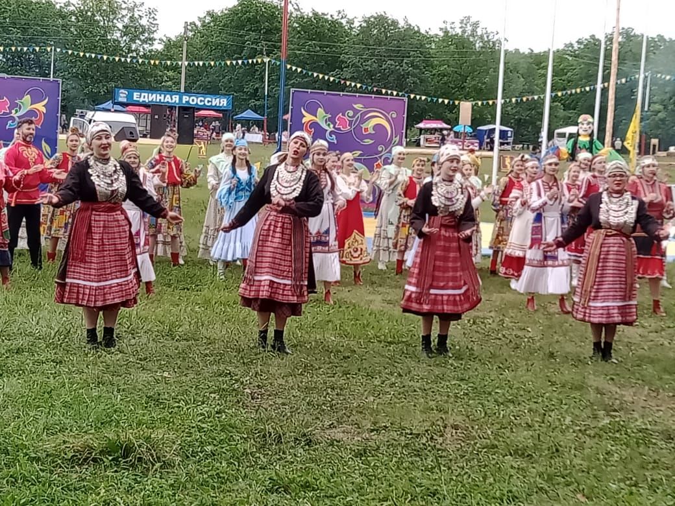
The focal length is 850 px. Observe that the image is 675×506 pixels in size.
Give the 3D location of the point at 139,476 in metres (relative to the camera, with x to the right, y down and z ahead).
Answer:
(-0.91, 1.02, 3.90)

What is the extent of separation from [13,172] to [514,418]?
6.26 meters

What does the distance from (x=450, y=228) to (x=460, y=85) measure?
129 ft

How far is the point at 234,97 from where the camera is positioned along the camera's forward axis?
159ft

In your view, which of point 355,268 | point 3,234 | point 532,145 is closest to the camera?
point 3,234

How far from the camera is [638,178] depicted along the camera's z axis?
8633 millimetres

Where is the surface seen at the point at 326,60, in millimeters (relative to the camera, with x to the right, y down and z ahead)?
(-628, -11277, 49875)

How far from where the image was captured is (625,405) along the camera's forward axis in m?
5.42

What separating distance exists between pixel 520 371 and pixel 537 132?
3991 centimetres

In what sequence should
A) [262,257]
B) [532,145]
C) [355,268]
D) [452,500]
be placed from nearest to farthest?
[452,500] → [262,257] → [355,268] → [532,145]

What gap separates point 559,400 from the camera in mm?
5398

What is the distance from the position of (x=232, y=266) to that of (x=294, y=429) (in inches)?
236

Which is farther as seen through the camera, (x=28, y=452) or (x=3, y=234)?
(x=3, y=234)

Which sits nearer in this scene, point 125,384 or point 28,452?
point 28,452

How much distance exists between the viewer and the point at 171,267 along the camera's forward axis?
10055mm

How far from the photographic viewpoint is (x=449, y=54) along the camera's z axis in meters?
45.5

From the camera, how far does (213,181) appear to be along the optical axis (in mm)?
9805

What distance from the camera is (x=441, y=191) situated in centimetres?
616

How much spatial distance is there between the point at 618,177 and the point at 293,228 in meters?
2.41

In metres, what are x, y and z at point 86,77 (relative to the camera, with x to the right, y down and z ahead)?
(-13.82, -9.67, 46.88)

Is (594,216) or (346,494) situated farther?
(594,216)

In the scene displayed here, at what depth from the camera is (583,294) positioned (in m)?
6.39

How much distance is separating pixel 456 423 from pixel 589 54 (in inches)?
1394
